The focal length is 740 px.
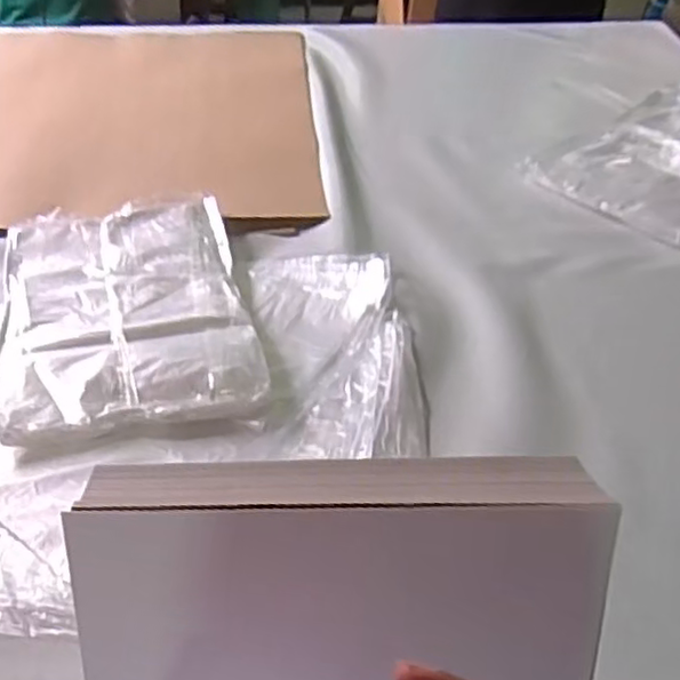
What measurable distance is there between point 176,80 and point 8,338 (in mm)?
606

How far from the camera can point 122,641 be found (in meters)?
0.334

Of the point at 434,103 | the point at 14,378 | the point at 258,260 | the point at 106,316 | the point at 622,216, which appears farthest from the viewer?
the point at 434,103

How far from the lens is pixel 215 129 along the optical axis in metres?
1.022

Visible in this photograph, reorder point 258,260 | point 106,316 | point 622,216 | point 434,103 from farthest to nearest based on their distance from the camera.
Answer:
point 434,103 → point 622,216 → point 258,260 → point 106,316

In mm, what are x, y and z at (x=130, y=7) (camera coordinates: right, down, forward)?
(-600, -886, 2181)

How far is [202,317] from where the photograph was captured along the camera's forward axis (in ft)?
2.226

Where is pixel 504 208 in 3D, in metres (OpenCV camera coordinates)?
(0.172, -0.131, 0.887)

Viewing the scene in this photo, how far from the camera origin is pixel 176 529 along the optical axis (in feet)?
1.112

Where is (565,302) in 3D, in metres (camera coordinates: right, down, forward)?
(0.206, -0.025, 0.754)

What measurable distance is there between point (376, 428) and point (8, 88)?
2.691 feet

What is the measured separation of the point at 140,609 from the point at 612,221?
70.7 cm

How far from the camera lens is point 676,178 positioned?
94.0 cm

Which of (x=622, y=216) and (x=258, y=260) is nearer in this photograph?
(x=258, y=260)

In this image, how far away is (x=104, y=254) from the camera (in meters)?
0.754

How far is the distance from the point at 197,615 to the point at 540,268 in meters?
0.565

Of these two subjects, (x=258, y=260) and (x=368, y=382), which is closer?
(x=368, y=382)

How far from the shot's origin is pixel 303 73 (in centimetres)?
116.9

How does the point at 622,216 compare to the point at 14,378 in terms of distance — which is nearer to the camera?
the point at 14,378

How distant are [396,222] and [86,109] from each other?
48.8 centimetres

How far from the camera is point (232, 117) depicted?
3.448 ft

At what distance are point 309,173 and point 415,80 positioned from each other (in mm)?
382

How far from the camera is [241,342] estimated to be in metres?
0.651
